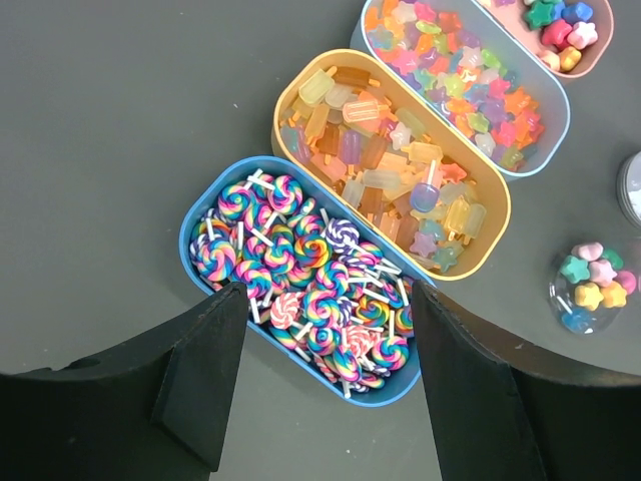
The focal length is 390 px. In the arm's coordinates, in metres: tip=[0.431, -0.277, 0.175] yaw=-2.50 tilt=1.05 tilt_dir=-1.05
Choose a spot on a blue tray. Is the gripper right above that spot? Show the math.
Blue tray: pixel (399, 383)
Spot straight below the gripper: (295, 297)
Offset right in the image ≈ 0.075 m
Offset up in the image ≈ -0.060 m
Image right, in the arm's axes = (cos(yaw), sin(yaw)) = (cos(-2.50), sin(-2.50)) = (-0.801, -0.598)
Image up, in the arm's axes = (-sin(yaw), cos(yaw)) = (0.598, -0.801)
Move = offset right × image right + offset up × image up = 0.075 × (-0.801, -0.598) + (-0.060) × (0.598, -0.801) = (-0.096, 0.003) m
New position = tip + move = (0.431, -0.277) + (-0.096, 0.003) = (0.335, -0.274) m
Distance to move = √((-0.096)² + 0.003²) = 0.096 m
Lined up (within 0.02 m)? 0.096 ≥ 0.02, so no
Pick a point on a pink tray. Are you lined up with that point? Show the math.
Pink tray: pixel (513, 15)
Spot straight below the gripper: (295, 297)
Offset right in the image ≈ 0.205 m
Offset up in the image ≈ 0.264 m
Image right, in the arm's axes = (cos(yaw), sin(yaw)) = (cos(-2.50), sin(-2.50)) = (-0.801, -0.598)
Image up, in the arm's axes = (-sin(yaw), cos(yaw)) = (0.598, -0.801)
Move = offset right × image right + offset up × image up = 0.205 × (-0.801, -0.598) + 0.264 × (0.598, -0.801) = (-0.006, -0.334) m
New position = tip + move = (0.431, -0.277) + (-0.006, -0.334) = (0.425, -0.611) m
Distance to move = √((-0.006)² + (-0.334)²) = 0.334 m
Lined up (within 0.02 m)? 0.334 ≥ 0.02, so no
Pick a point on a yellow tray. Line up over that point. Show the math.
Yellow tray: pixel (491, 184)
Spot straight below the gripper: (295, 297)
Offset right in the image ≈ 0.154 m
Offset up in the image ≈ 0.089 m
Image right, in the arm's axes = (cos(yaw), sin(yaw)) = (cos(-2.50), sin(-2.50)) = (-0.801, -0.598)
Image up, in the arm's axes = (-sin(yaw), cos(yaw)) = (0.598, -0.801)
Move = offset right × image right + offset up × image up = 0.154 × (-0.801, -0.598) + 0.089 × (0.598, -0.801) = (-0.070, -0.163) m
New position = tip + move = (0.431, -0.277) + (-0.070, -0.163) = (0.361, -0.440) m
Distance to move = √((-0.070)² + (-0.163)²) = 0.177 m
Already lined up (within 0.02 m)? 0.177 ≥ 0.02, so no
